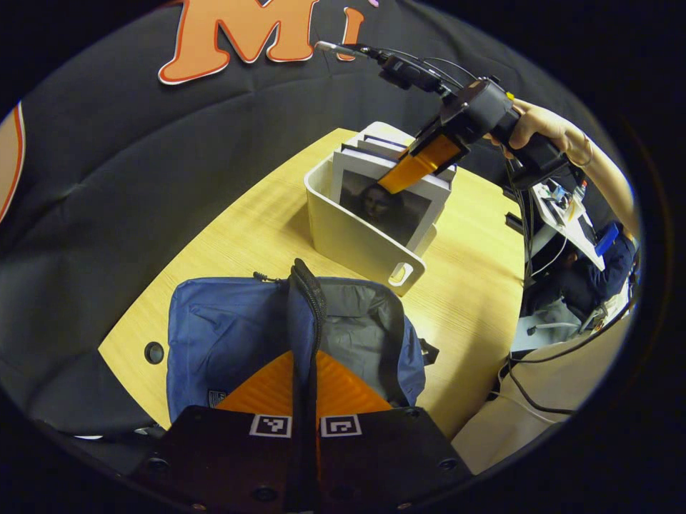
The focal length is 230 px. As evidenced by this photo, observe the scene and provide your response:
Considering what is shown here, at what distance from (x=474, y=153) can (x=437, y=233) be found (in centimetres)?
90.3

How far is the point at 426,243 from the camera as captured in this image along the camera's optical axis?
42.4cm

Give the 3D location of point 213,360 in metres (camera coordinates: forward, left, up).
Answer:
(0.259, 0.179, -0.172)

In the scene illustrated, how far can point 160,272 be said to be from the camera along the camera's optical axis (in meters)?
0.408

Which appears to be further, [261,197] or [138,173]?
[261,197]

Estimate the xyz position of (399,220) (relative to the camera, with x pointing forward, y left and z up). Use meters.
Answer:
(0.345, -0.089, 0.064)

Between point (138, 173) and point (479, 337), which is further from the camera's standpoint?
point (479, 337)

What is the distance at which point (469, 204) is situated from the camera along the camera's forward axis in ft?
2.064

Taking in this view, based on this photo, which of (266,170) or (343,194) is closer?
(343,194)

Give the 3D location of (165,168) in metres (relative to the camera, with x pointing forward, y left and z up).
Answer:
(0.268, 0.285, 0.176)

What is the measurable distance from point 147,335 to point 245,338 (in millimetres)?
283

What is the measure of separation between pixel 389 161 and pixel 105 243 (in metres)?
0.473

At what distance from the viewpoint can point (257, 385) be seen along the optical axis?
3.45 inches

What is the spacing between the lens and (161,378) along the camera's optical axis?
0.291 meters

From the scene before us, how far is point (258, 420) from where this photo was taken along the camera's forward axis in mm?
58

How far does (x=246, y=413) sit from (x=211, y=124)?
457 millimetres

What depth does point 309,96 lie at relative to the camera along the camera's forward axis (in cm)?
49.0

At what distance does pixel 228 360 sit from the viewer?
0.266 metres

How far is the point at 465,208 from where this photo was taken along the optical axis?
61.4cm

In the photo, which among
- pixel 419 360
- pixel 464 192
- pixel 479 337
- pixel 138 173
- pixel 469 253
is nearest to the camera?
pixel 138 173

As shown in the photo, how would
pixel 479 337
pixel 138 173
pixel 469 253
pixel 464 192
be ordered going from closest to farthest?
pixel 138 173, pixel 479 337, pixel 469 253, pixel 464 192

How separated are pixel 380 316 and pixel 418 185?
0.241 meters

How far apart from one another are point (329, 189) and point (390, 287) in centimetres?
25.0
